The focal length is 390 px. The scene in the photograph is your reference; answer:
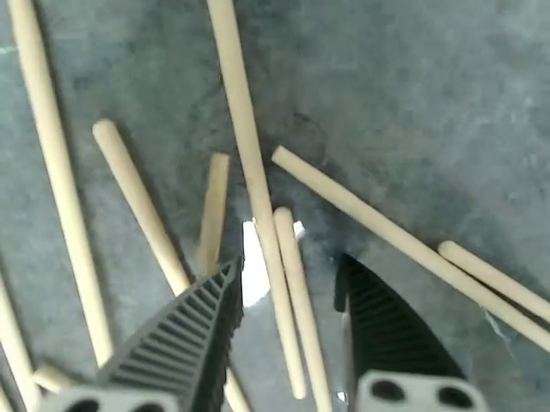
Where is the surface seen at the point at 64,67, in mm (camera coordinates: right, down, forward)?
(-53, -35, 98)

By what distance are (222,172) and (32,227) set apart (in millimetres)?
60

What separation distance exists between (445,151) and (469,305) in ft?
0.19

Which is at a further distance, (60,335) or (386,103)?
(60,335)

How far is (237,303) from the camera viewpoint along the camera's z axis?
119mm

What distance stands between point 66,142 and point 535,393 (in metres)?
0.19

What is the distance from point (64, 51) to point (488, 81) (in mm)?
109

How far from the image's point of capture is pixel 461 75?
10.3cm

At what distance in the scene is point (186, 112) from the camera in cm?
10.4

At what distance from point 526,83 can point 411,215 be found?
1.83 inches

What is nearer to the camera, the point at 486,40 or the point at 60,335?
the point at 486,40

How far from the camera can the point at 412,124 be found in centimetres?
10.7

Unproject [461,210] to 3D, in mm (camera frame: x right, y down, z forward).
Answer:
(58, 1, 119)

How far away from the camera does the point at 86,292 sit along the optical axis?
0.12 m

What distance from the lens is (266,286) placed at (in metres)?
0.13

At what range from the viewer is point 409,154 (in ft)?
0.36

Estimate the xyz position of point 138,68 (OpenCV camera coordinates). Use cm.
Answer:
(-3.4, -3.5, 9.9)

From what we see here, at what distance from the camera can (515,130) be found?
109 mm

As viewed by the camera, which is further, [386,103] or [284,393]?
[284,393]

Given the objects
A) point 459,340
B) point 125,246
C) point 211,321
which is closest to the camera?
point 211,321

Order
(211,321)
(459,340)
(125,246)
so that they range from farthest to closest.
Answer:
(459,340), (125,246), (211,321)

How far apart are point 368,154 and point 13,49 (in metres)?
0.10

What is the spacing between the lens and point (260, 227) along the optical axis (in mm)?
117
